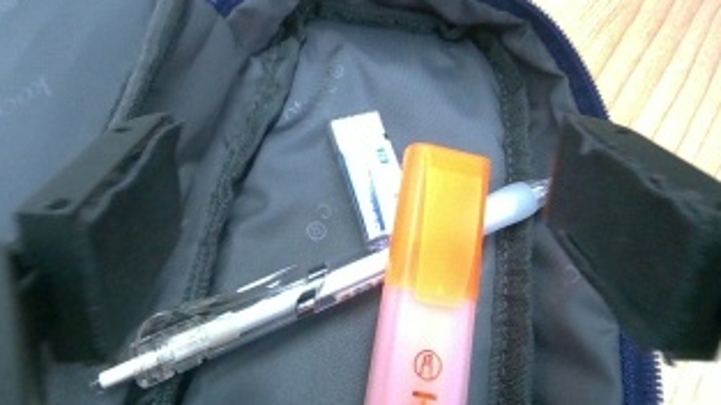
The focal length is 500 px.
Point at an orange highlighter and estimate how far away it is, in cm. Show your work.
Pixel: (434, 279)
Opposite edges: (383, 283), (477, 295)
Size in the image = sqrt((477 - 383)^2 + (295 - 283)^2) = 95 px
True size ≈ 2.4 cm
Distance from the camera = focal length * true size / size in the image = 500 * 2.4 / 95 = 12.6 cm
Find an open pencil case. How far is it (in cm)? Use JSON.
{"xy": [77, 83], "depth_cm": 14.5}
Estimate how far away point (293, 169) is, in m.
0.171
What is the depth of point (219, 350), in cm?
13.3
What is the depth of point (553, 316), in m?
0.142
